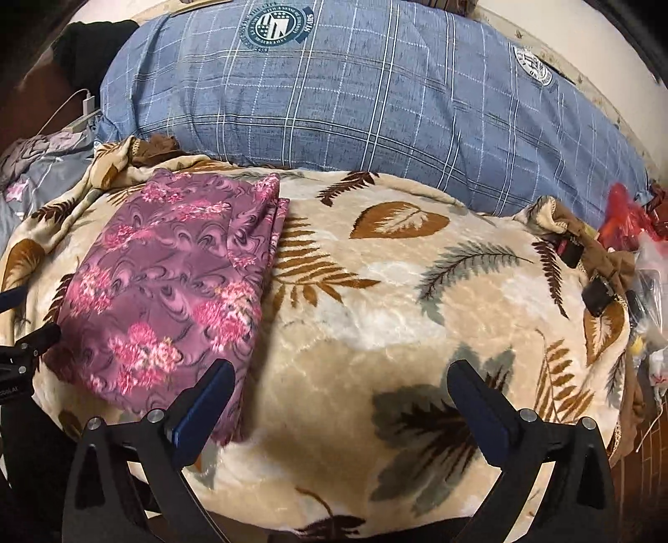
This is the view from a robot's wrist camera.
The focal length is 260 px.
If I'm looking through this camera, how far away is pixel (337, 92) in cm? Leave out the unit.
37.9

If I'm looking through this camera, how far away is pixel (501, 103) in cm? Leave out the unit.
35.0

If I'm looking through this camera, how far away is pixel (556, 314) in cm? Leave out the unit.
26.1

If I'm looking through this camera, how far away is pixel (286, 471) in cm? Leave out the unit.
13.8

